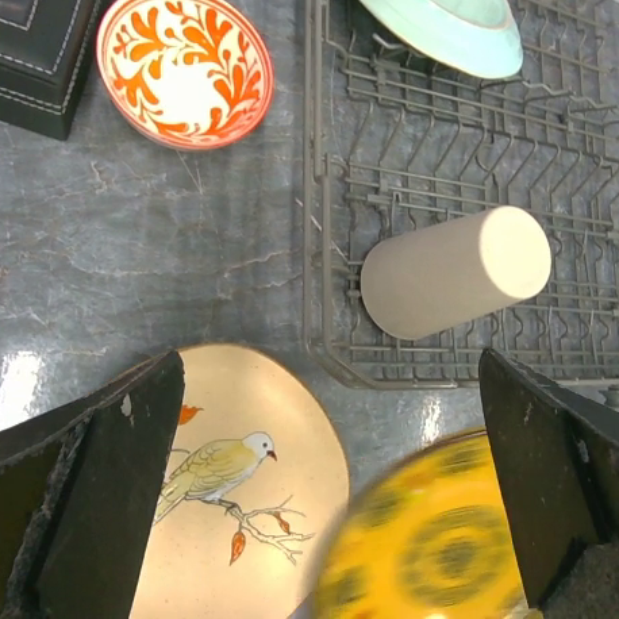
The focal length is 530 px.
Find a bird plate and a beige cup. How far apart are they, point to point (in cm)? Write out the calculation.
Bird plate: pixel (254, 493), depth ≈ 37.5 cm
Beige cup: pixel (443, 275), depth ≈ 34.8 cm
Difference across the image ≈ 20.1 cm
Depth difference = 37.5 − 34.8 = 2.7 cm
Straight-line distance = √(difference across the image² + depth difference²) = √(20.1² + 2.7²) = 20.3 cm
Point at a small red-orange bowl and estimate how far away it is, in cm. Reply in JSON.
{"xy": [183, 61], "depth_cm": 38.8}
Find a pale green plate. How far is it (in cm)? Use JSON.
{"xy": [450, 14], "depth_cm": 41.5}
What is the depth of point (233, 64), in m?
0.391
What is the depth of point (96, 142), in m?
0.373
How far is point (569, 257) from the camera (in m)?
0.550
